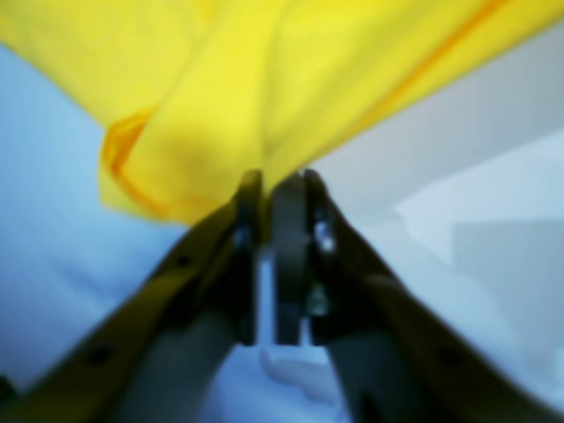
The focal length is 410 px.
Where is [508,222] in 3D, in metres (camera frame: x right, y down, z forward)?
(0.091, 0.004, 0.165)

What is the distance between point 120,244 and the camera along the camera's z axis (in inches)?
10.57

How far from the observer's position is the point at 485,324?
7.09 inches

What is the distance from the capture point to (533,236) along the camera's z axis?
16.2 cm

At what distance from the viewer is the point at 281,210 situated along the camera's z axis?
10.0 cm

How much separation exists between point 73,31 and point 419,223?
0.691 ft

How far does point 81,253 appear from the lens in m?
0.295

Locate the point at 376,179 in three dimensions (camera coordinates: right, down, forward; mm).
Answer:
(43, -15, 189)

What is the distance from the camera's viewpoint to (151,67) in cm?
21.5

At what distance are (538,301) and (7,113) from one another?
1.133 ft

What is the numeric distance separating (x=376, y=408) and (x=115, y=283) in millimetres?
248

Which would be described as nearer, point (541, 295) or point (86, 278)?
point (541, 295)

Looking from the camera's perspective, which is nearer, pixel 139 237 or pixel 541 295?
pixel 541 295

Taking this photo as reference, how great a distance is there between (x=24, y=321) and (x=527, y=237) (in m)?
0.410

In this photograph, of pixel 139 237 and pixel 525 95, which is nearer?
pixel 525 95

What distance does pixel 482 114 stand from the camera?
0.159 m

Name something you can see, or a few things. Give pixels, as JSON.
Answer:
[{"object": "fabric", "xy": [238, 37]}]

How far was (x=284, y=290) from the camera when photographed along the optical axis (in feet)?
0.318
